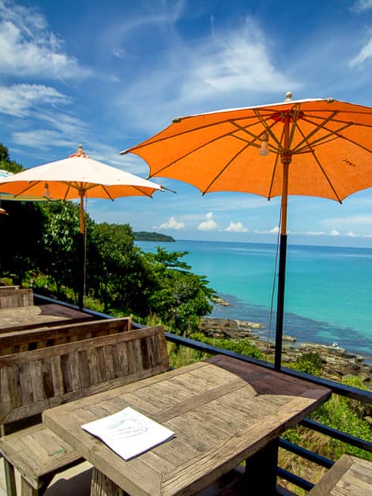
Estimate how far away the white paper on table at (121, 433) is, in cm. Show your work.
Endpoints: (81, 426), (174, 436)
Physical span ~ 39.5 cm
Apparent span = sqrt((174 - 81)**2 + (436 - 426)**2) = 94 px
Focal length ~ 330 px
Depth = focal length * physical span / apparent span = 330 * 39.5 / 94 = 138.7 cm
